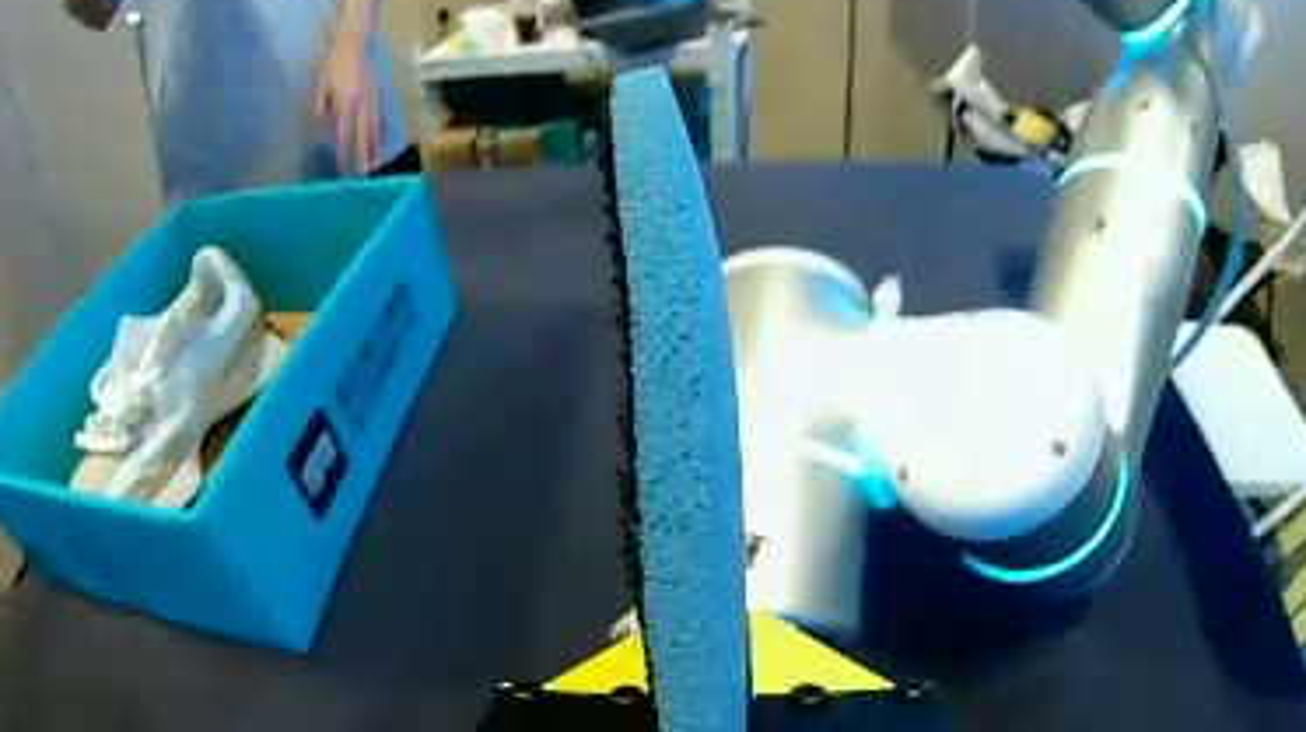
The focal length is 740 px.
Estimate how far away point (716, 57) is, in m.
1.540
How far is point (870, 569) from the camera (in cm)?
43.9
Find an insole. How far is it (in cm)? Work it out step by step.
Location: (667, 351)
Edges: (643, 613), (748, 606)
Size in pixels = √((748 - 643)² + (613 - 606)²) = 105 px
Real size ≈ 1.1 cm
Distance = focal length · real size / size in pixels = 740 · 1.1 / 105 = 7.8 cm
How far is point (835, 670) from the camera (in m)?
0.093
